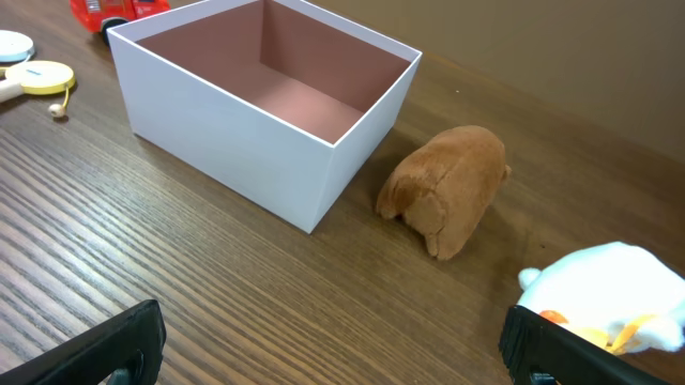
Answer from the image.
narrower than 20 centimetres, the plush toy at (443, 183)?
yes
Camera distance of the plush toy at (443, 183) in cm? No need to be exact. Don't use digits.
twenty-five centimetres
